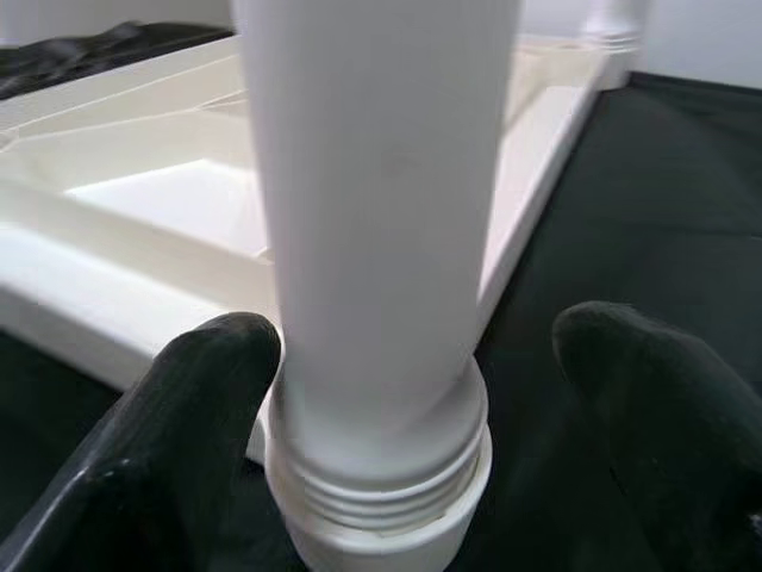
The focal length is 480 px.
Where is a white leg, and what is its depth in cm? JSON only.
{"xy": [614, 24], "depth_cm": 42.8}
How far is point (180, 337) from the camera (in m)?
0.073
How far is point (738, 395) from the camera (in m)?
0.064
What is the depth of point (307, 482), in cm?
8.8
